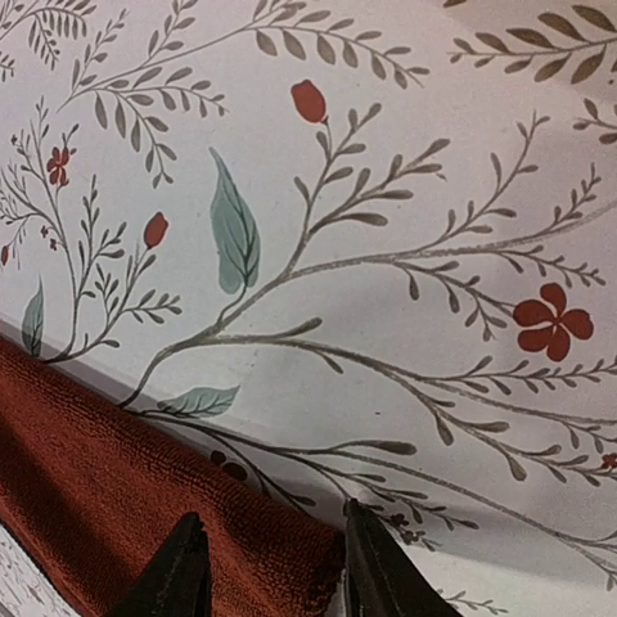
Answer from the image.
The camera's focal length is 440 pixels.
**Question:** Is the red towel at (90,487) located at the right of the gripper, in this picture?
1) No
2) Yes
**Answer:** 1) No

**Question:** How far ahead along the tool axis is the red towel at (90,487) from the TCP?
1) 2 cm
2) 6 cm
3) 4 cm
**Answer:** 3) 4 cm

